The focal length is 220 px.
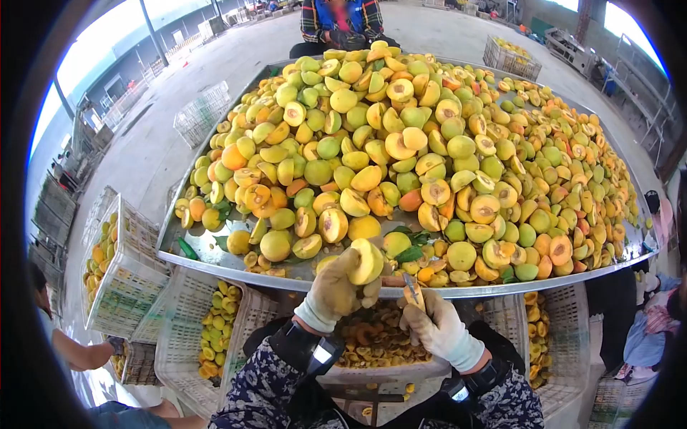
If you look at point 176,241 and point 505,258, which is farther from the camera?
point 176,241

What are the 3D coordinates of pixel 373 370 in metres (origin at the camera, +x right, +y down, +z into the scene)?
(0.036, 0.442, 0.522)

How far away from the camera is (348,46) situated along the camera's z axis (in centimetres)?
80.1

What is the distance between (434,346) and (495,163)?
40.3 centimetres

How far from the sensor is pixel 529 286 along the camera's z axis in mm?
345

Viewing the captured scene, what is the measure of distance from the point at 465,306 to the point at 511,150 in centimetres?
60.5

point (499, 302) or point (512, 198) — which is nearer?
point (512, 198)

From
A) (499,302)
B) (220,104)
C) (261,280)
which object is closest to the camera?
(261,280)

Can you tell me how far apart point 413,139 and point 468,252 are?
254mm

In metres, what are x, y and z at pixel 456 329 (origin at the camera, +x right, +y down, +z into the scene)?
(0.127, 0.149, 0.244)

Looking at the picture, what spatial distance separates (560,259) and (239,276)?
727 millimetres

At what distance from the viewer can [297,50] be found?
0.936m

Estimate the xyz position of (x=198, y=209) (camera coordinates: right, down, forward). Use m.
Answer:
(-0.453, -0.021, 0.489)

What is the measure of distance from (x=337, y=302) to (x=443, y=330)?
0.151 meters

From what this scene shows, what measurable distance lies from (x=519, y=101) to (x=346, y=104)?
0.860 m

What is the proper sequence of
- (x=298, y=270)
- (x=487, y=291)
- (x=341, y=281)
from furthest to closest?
(x=298, y=270)
(x=487, y=291)
(x=341, y=281)

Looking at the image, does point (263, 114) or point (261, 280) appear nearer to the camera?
point (261, 280)

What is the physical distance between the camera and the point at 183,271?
59.8 centimetres

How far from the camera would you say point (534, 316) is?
602mm

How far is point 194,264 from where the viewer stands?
1.328 feet

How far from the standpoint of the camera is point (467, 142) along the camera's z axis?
0.408m

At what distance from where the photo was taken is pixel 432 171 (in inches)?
17.11

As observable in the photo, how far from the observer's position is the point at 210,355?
0.610m
